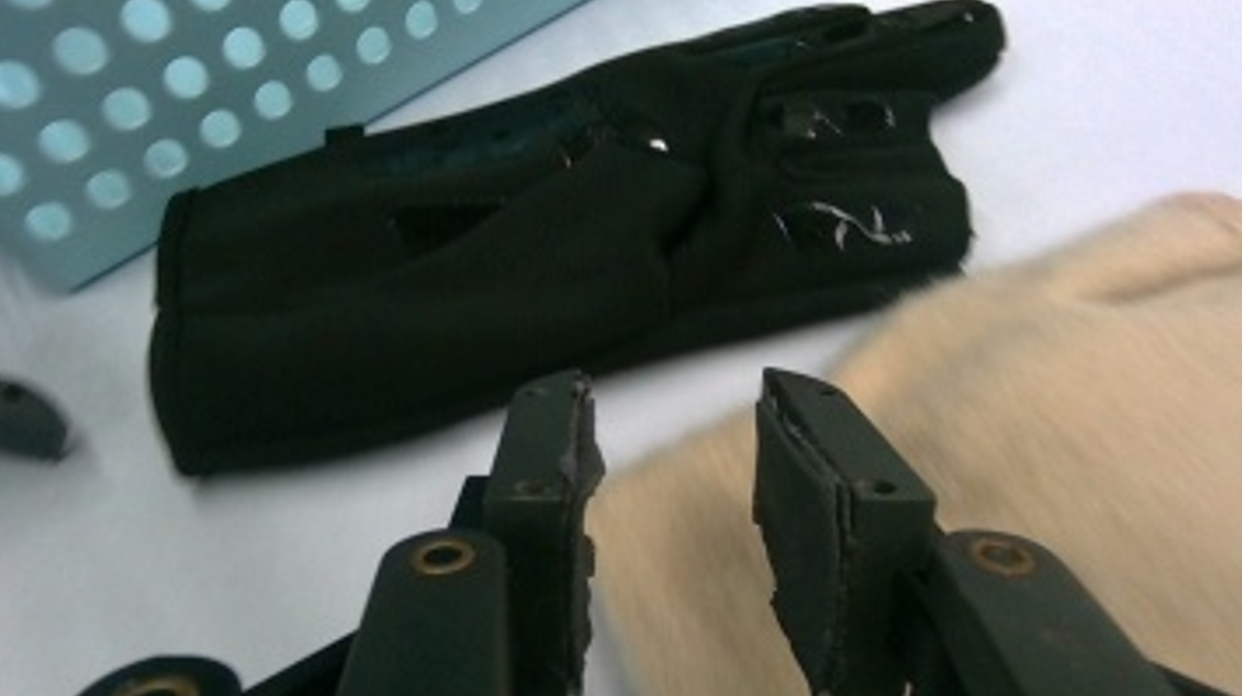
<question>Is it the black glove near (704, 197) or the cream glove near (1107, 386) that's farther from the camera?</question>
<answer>The black glove</answer>
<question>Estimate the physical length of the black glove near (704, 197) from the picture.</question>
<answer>7.0 in</answer>
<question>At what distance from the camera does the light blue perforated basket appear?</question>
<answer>6.5 in</answer>
